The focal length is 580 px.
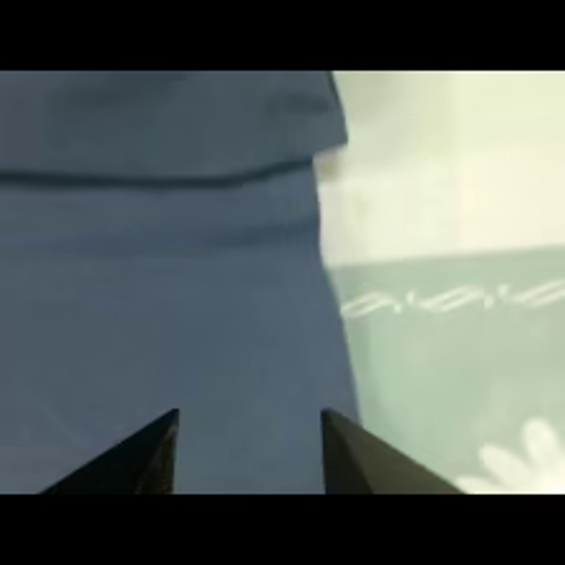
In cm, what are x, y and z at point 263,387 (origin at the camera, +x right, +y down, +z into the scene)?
(1.0, 3.8, 30.3)

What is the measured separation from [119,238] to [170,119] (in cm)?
6.6

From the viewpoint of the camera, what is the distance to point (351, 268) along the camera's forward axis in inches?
10.91

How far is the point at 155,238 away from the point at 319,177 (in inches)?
3.44

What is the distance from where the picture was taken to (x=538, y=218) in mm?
248

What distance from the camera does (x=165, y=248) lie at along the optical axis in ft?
0.96

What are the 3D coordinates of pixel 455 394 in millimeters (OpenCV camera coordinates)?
(101, 39, 278)

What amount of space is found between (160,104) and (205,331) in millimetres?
113

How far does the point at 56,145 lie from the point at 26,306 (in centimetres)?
9.1

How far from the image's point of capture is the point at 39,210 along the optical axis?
30.6cm

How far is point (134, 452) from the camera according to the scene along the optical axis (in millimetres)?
154

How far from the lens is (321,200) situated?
0.890ft

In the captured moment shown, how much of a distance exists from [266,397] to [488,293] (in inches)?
4.75

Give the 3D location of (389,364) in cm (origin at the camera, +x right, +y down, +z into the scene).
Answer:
(7.1, 2.5, 28.3)

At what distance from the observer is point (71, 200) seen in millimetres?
300

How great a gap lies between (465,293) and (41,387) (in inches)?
9.36

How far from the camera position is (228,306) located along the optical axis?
11.49 inches

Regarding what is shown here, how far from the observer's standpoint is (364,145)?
0.26 meters
